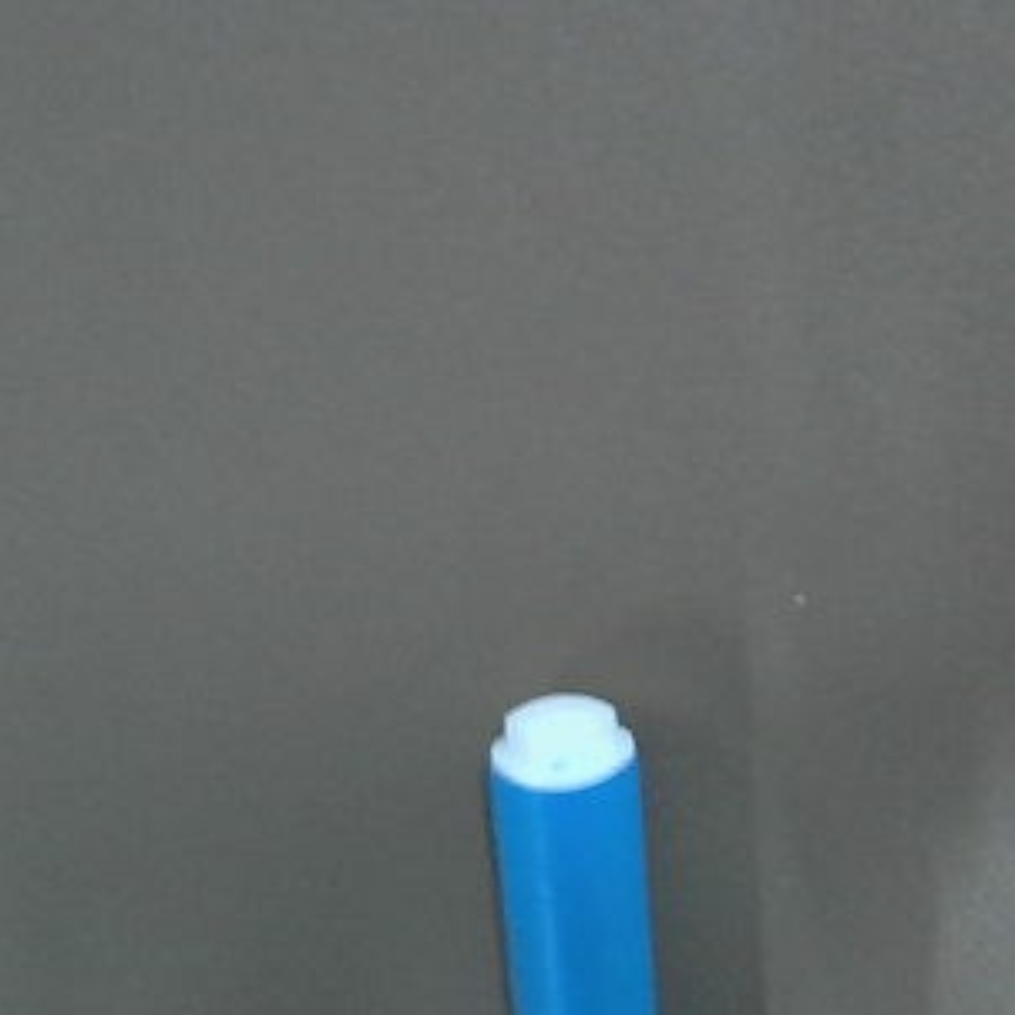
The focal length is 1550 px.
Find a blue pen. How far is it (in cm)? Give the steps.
Position in the image: (566, 754)
Edges: (513, 1000), (654, 989)
Size in pixels = sqrt((654 - 513)^2 + (1000 - 989)^2) = 141 px
Actual size ≈ 1.6 cm
Depth = focal length * actual size / size in pixels = 1550 * 1.6 / 141 = 17.6 cm
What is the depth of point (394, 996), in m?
0.18
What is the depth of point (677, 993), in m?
0.18
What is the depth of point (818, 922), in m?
0.18
